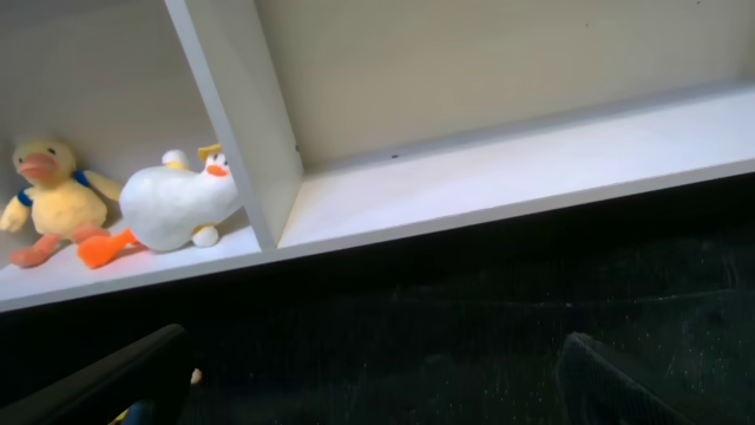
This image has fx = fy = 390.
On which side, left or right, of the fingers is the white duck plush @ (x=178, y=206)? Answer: left
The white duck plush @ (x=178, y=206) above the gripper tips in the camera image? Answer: yes
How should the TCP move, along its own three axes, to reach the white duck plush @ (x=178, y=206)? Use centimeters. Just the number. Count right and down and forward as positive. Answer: (-17.5, 7.7, 22.2)
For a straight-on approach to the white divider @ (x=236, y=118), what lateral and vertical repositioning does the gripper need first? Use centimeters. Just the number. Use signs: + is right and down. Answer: (-10.7, -0.2)
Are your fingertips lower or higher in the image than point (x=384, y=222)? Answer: lower
